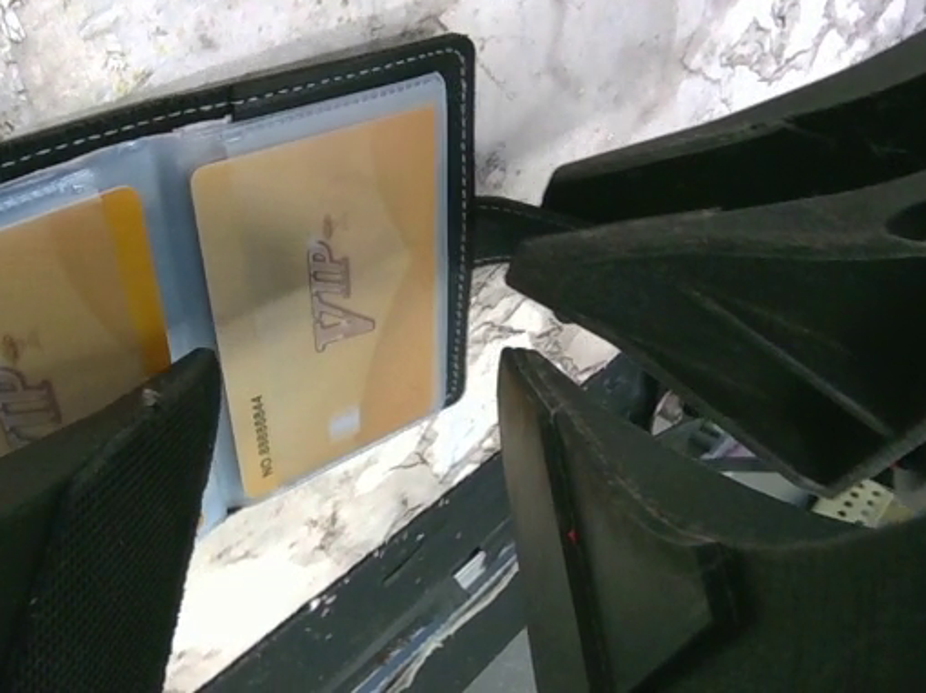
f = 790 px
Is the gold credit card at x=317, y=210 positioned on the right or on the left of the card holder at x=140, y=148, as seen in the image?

right

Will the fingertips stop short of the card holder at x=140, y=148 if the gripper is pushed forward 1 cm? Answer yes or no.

yes

